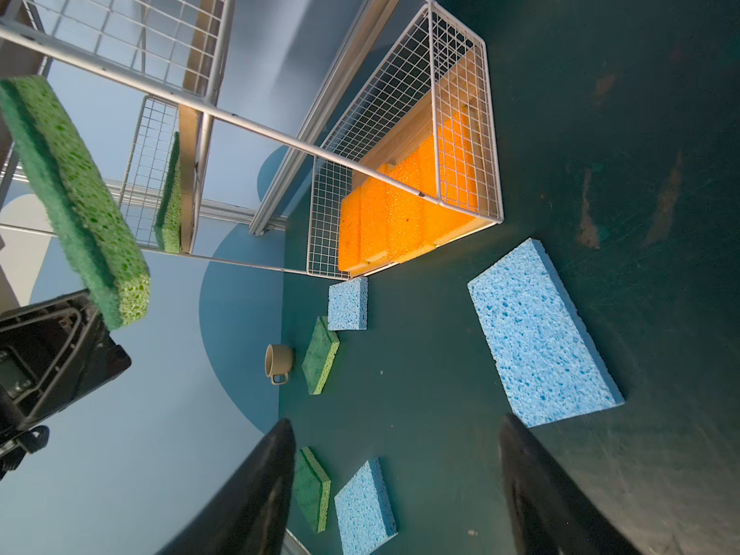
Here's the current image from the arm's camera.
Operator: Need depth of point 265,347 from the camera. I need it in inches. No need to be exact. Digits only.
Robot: 36
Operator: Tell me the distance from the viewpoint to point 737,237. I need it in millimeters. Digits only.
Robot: 154
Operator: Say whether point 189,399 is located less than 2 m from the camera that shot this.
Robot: Yep
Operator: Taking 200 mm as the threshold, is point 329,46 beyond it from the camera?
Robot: Yep
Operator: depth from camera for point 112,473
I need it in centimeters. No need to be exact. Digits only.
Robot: 70
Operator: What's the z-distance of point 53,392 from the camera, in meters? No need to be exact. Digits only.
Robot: 0.22
